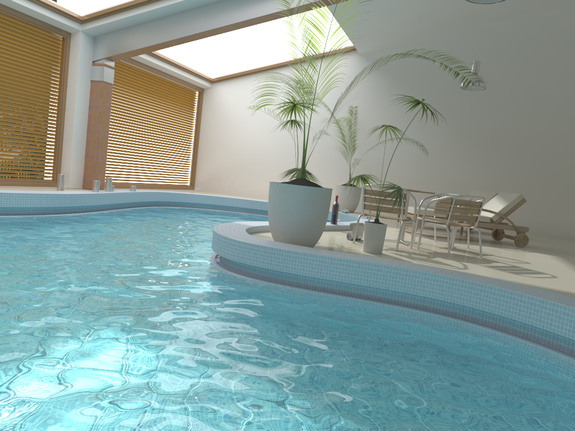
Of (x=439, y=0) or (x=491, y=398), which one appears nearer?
(x=491, y=398)

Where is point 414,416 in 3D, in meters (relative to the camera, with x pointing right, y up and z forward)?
(0.55, -0.88, 2.17)

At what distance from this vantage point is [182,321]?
3135 mm

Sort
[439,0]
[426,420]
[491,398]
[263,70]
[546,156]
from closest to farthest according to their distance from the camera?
1. [426,420]
2. [491,398]
3. [439,0]
4. [546,156]
5. [263,70]

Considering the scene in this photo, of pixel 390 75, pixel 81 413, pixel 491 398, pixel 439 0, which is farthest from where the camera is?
pixel 390 75

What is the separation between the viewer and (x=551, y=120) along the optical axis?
1179cm

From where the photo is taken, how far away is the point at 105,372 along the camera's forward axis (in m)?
2.27

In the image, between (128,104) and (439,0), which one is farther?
(128,104)

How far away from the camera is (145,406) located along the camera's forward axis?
78.8 inches

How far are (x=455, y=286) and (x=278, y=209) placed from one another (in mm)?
1870

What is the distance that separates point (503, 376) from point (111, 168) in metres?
10.6

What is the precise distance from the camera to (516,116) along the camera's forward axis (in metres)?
12.0

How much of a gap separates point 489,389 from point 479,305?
1.31 metres

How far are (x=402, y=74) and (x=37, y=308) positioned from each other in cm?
1157

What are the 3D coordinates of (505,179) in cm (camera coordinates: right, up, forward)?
(533, 87, 1216)

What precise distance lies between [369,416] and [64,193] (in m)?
6.85

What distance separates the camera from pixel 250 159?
1432cm

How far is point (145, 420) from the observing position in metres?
1.89

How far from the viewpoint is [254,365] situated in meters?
2.55

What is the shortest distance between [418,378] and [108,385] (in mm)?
1540

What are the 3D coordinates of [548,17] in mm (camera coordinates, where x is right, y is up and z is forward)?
(6156, 4675, 11729)

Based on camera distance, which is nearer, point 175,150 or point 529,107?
point 529,107

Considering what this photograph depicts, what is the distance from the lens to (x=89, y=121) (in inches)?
396
